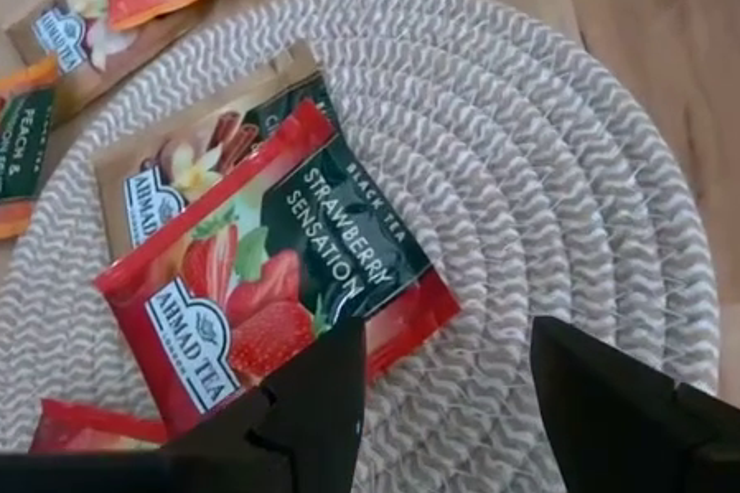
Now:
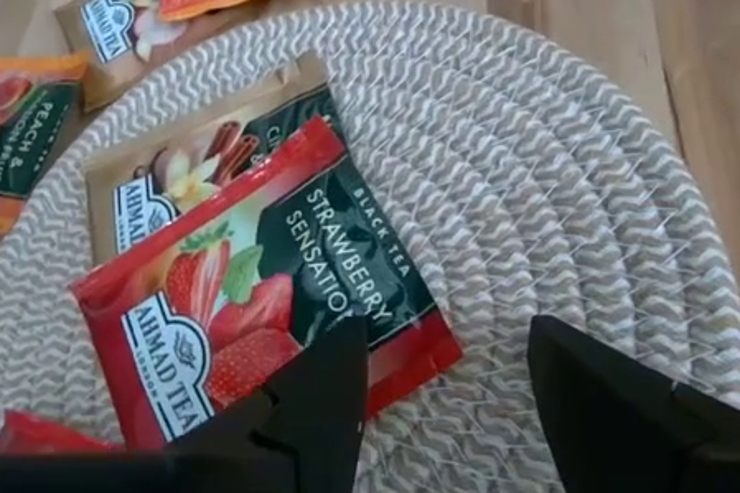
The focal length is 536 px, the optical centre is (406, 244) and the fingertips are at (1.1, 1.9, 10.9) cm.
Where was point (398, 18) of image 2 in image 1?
[374, 1]
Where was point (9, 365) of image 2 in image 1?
[39, 357]
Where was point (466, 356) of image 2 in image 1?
[464, 310]
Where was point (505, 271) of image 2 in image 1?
[493, 230]
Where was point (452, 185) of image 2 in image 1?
[438, 155]
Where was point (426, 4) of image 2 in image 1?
out of view
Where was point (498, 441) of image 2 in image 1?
[498, 383]
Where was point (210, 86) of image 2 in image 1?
[200, 80]
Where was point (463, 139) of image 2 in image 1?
[446, 111]
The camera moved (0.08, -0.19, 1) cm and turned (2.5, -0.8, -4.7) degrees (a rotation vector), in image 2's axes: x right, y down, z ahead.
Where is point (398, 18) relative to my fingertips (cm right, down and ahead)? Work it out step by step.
Match in image 1: (374, 1)
Lens distortion: small
With the camera's turn undone = (374, 1) rotated by (-2.5, 0.8, 4.7) degrees = (401, 27)
Disparity in y = 27 − 18 = 9 px, too small to triangulate
Depth ≈ 14.9 cm
Right of the camera = (x − centre x) × depth / focal length = (398 − 406) × 14.9 / 536 = -0.2 cm
Down from the camera = (y − centre y) × depth / focal length = (18 − 244) × 14.9 / 536 = -6.3 cm
Offset = (right, down, depth) − fingertips = (-0.2, -6.3, 14.9) − (1.1, 1.9, 10.9) = (-1.3, -8.2, 4.0) cm
Would closing now pinch that exact spot? no
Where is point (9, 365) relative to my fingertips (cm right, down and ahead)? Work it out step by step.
Match in image 1: (39, 357)
Lens distortion: small
With the camera's turn undone = (39, 357) rotated by (-2.5, 0.8, 4.7) degrees = (38, 350)
Disparity in x = 38 − 9 = 29 px
Pixels from centre = 38 − 406 = -368 px
Depth = (focal length × move right − pixels from centre × move ahead) / disparity = (536 × 0.08 − (-368) × 1) / 29 = (42.88 − (-368)) / 29 = 410.88 / 29 = 14.2 cm
Right of the camera ≈ -10.7 cm
Down from the camera ≈ 3.2 cm
Offset = (right, down, depth) − fingertips = (-10.7, 3.2, 14.2) − (1.1, 1.9, 10.9) = (-11.8, 1.3, 3.3) cm
Would closing now pinch that exact spot? no
